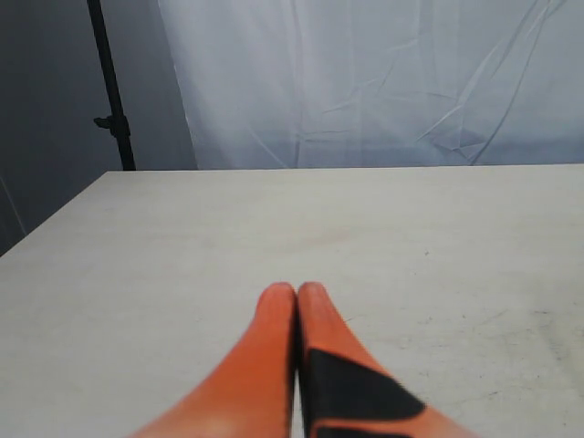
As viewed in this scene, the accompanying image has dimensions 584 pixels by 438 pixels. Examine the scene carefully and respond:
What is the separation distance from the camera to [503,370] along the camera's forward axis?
0.343 m

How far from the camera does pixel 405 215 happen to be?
559 mm

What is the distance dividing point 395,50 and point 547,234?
34.1 cm

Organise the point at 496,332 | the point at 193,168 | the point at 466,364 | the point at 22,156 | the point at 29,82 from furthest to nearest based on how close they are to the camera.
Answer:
1. the point at 22,156
2. the point at 29,82
3. the point at 193,168
4. the point at 496,332
5. the point at 466,364

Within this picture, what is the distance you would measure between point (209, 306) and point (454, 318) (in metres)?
0.225

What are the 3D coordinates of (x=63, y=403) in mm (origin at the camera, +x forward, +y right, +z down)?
(347, -174, 157)

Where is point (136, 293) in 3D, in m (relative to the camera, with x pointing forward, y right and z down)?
(0.461, -0.157, 0.097)

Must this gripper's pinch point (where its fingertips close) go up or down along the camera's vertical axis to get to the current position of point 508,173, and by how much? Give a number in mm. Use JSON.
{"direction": "up", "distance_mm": 67}

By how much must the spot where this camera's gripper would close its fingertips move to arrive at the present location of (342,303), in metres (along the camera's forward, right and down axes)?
(0.303, 0.047, 0.067)

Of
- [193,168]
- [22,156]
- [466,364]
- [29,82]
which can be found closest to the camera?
[466,364]

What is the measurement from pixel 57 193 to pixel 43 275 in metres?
0.846

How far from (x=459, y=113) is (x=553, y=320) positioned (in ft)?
1.342

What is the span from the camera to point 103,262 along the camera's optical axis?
517 millimetres

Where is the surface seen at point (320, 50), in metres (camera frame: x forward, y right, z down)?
(0.693, 0.046, -0.228)

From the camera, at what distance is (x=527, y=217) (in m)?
0.535

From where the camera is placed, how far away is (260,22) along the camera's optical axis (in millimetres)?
684

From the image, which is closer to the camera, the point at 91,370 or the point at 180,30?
the point at 91,370

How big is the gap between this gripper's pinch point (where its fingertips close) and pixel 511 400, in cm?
27.7

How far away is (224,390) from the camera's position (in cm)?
7.0

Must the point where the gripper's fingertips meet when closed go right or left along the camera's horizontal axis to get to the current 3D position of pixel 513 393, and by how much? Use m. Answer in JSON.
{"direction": "right", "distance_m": 0.158}

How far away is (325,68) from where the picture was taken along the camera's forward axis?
70.6 cm

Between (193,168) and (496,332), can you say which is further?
(193,168)

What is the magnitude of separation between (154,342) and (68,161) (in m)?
0.953

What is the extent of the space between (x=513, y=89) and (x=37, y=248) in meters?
0.696

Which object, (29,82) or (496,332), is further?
(29,82)

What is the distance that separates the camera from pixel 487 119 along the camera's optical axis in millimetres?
713

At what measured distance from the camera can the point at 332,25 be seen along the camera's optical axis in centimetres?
67.3
